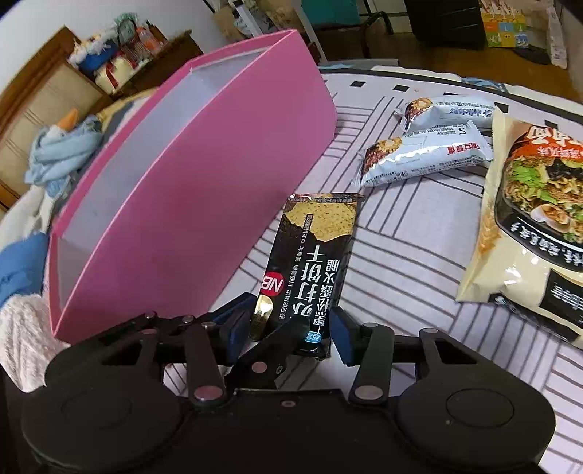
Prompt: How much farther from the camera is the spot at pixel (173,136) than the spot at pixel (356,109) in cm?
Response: 7.2

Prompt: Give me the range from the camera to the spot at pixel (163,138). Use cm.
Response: 30.7

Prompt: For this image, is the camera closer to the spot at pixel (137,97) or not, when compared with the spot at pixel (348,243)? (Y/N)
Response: N.

